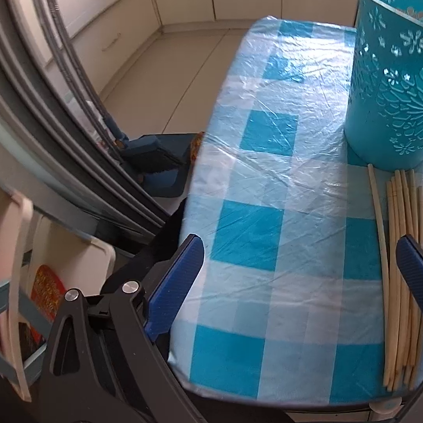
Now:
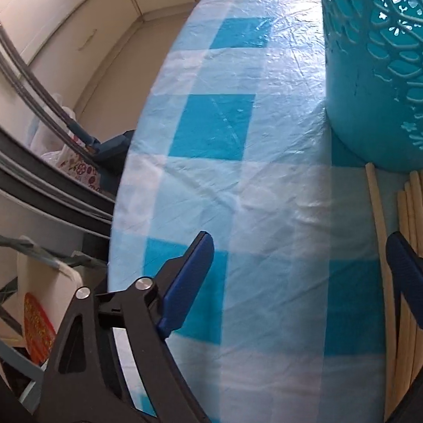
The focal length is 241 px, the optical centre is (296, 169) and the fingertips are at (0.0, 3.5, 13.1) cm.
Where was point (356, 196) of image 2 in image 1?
[362, 181]
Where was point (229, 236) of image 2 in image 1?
[285, 200]
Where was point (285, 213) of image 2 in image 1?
[319, 189]
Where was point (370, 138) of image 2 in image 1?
[371, 147]
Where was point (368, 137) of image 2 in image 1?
[371, 147]
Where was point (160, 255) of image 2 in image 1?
[234, 211]
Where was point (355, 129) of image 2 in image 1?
[363, 142]
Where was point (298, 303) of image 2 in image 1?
[327, 241]
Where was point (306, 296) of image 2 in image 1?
[332, 238]
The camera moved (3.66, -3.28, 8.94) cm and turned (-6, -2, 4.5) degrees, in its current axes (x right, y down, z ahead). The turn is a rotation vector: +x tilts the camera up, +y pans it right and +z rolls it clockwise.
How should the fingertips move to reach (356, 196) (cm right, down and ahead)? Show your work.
In image 1: (362, 181)
Lens distortion: small
Without the rotation = (362, 181) rotated by (6, 2, -4.5) degrees = (371, 150)
Shift in y = 150 − 196 = -46 px
Pixels from centre = 150 − 169 = -19 px
Depth = (focal length × move down − pixels from centre × move ahead) ÷ shift = (241 × (-3.28) − (-19) × 8.94) ÷ (-46) = (-790.48 − (-169.86)) ÷ (-46) = -620.62 ÷ (-46) = 13.5 cm
Right of the camera = (x − centre x) × depth ÷ focal length = (356 − 296) × 13.5 ÷ 241 = 3.4 cm
Down from the camera = (y − centre y) × depth ÷ focal length = (196 − 169) × 13.5 ÷ 241 = 1.5 cm
Offset = (right, down, depth) − fingertips = (3.4, 1.5, 13.5) − (0.0, 3.5, 13.1) = (3.4, -2.0, 0.4) cm
Between the fingers? maybe
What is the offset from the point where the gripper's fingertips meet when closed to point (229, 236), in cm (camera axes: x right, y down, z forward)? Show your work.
In image 1: (285, 200)
Lens distortion: small
Without the rotation = (285, 200) rotated by (6, 2, -4.5) degrees = (295, 175)
Shift in x = 295 − 229 = 66 px
Pixels from centre = 295 − 296 = -1 px
Depth = (focal length × move right − pixels from centre × move ahead) ÷ shift = (241 × 3.66 − (-1) × 8.94) ÷ 66 = (882.06 − (-8.94)) ÷ 66 = 891 ÷ 66 = 13.5 cm
Right of the camera ≈ -4.0 cm
Down from the camera ≈ 4.0 cm
Offset = (right, down, depth) − fingertips = (-4.0, 4.0, 13.5) − (0.0, 3.5, 13.1) = (-4.0, 0.5, 0.4) cm
Between the fingers? maybe
